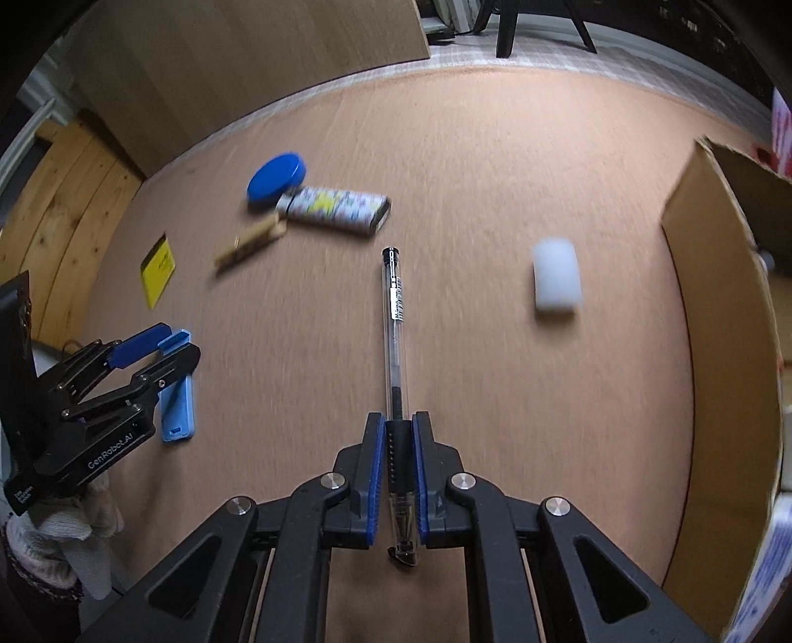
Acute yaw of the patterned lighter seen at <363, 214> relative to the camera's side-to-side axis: 26 degrees
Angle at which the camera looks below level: 64 degrees
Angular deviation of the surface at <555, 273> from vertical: 79 degrees
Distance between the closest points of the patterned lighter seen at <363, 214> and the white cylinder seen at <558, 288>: 3.2 in
